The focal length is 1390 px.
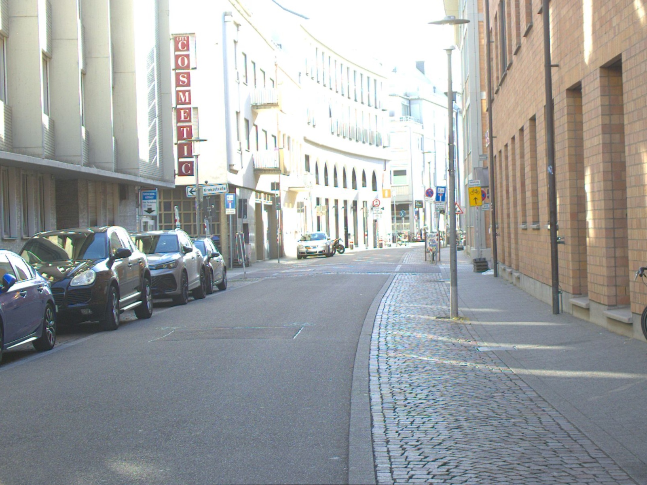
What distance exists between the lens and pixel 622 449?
909cm

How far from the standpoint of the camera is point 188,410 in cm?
1150

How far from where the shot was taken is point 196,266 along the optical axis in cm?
2957

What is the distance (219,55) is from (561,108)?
37507 millimetres

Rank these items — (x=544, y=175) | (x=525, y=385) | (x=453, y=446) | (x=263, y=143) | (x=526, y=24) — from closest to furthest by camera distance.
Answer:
(x=453, y=446) → (x=525, y=385) → (x=544, y=175) → (x=526, y=24) → (x=263, y=143)

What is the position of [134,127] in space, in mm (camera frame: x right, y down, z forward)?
(-5509, -3322, 40323)

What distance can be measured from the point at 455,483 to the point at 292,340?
10329 mm

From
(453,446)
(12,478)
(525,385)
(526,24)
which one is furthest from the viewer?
(526,24)

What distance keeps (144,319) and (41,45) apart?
27.4 ft

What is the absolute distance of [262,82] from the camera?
66.4 m

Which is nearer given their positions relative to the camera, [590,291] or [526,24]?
[590,291]

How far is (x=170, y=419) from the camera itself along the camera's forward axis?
10799 millimetres

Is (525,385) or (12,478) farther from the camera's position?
(525,385)

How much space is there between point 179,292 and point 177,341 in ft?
34.8

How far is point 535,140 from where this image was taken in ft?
99.2

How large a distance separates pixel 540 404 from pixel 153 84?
32840 mm

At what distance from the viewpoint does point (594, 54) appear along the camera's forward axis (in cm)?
1964

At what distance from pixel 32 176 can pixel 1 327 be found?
1433 centimetres

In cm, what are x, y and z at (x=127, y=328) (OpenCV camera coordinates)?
(-310, 135, 2184)

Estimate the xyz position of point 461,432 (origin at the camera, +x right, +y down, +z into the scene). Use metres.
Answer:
(0.99, 1.35, 9.93)

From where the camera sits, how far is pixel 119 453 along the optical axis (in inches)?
364

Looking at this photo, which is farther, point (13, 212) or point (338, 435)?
point (13, 212)

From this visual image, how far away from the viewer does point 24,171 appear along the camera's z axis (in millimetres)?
29430
